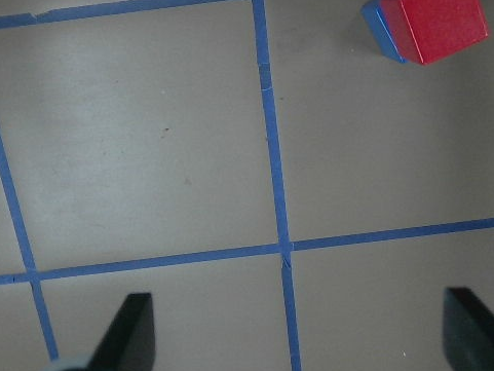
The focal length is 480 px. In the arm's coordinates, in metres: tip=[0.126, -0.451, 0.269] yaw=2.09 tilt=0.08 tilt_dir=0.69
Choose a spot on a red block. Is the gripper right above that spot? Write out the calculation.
Red block: pixel (434, 14)
Where the gripper would land: (269, 136)
Error right in the image ~ 0.106 m
Error up in the image ~ 0.099 m
Image right, in the arm's axes = (cos(yaw), sin(yaw)) = (cos(2.09), sin(2.09)) = (-0.496, 0.868)
Image up, in the arm's axes = (-sin(yaw), cos(yaw)) = (-0.868, -0.496)
Move = error right * image right + error up * image up = 0.106 * (-0.496, 0.868) + 0.099 * (-0.868, -0.496) = (-0.139, 0.043) m
Target = tip + move = (0.126, -0.451) + (-0.139, 0.043) = (-0.013, -0.408) m
Length of the move = sqrt((-0.139)**2 + 0.043**2) = 0.145 m
Lined up (within 0.02 m)? 0.145 >= 0.02, so no
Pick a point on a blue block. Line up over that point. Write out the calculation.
Blue block: pixel (371, 10)
Where the gripper would land: (269, 136)
Error right in the image ~ 0.080 m
Error up in the image ~ 0.105 m
Image right, in the arm's axes = (cos(yaw), sin(yaw)) = (cos(2.09), sin(2.09)) = (-0.496, 0.868)
Image up, in the arm's axes = (-sin(yaw), cos(yaw)) = (-0.868, -0.496)
Move = error right * image right + error up * image up = 0.080 * (-0.496, 0.868) + 0.105 * (-0.868, -0.496) = (-0.131, 0.017) m
Target = tip + move = (0.126, -0.451) + (-0.131, 0.017) = (-0.005, -0.434) m
Length of the move = sqrt((-0.131)**2 + 0.017**2) = 0.132 m
Lined up to begin with (within 0.02 m)? 0.132 >= 0.02, so no
